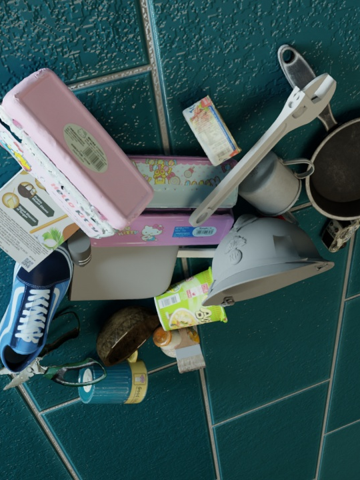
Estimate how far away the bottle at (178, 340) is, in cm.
111.1
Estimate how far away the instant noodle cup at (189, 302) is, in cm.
104.8
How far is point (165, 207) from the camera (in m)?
0.845
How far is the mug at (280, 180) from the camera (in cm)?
91.3
